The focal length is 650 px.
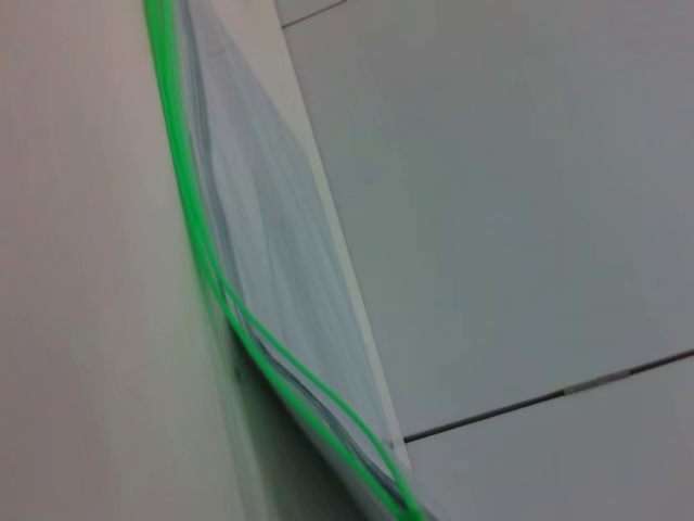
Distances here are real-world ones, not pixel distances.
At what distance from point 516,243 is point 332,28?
272 mm

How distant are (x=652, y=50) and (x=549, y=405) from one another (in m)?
0.296

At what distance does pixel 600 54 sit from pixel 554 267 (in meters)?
0.185

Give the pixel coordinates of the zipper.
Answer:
(193, 232)

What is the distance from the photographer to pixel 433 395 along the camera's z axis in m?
0.494

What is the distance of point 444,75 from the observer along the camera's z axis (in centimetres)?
57.3

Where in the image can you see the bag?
[277,262]

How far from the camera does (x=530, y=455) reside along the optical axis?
1.514ft

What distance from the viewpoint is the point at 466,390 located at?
1.601 ft

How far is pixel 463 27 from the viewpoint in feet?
1.909

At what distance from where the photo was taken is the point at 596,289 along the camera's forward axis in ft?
1.590

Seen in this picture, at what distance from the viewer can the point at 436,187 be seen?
54.5cm

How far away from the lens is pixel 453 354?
49.9 cm

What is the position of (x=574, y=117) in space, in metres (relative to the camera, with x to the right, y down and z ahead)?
(0.176, -0.116, 0.531)

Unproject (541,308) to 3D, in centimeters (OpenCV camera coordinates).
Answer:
(14.0, 3.5, 49.2)

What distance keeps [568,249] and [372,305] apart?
0.515ft
